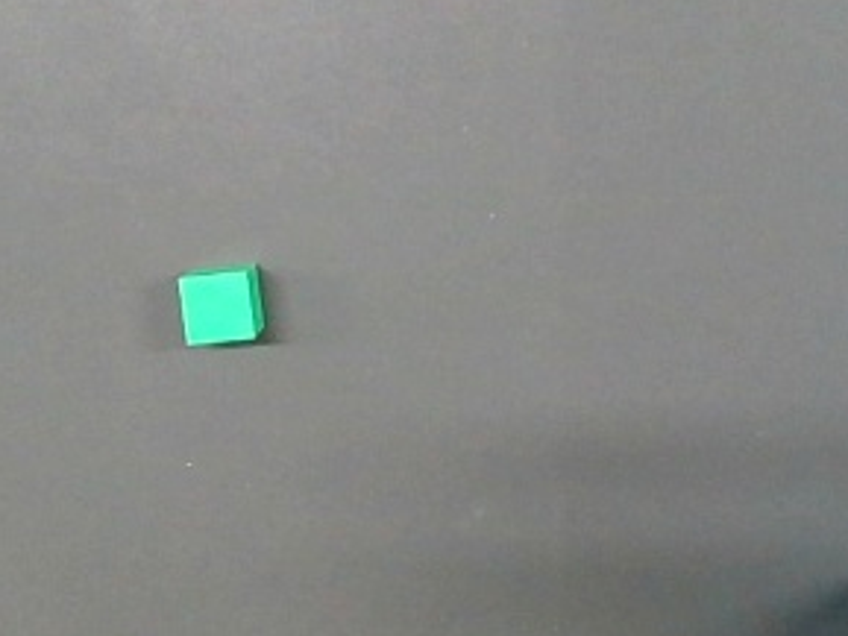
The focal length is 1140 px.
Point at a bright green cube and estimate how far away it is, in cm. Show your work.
Position in the image: (221, 300)
Endpoints: (184, 310), (262, 302)
Size in the image = sqrt((262 - 184)^2 + (310 - 302)^2) = 78 px
Actual size: about 4.1 cm
Distance = focal length * actual size / size in the image = 1140 * 4.1 / 78 = 59.9 cm
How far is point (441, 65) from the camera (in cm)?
58.9
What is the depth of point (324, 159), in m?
0.597
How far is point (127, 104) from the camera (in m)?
0.596
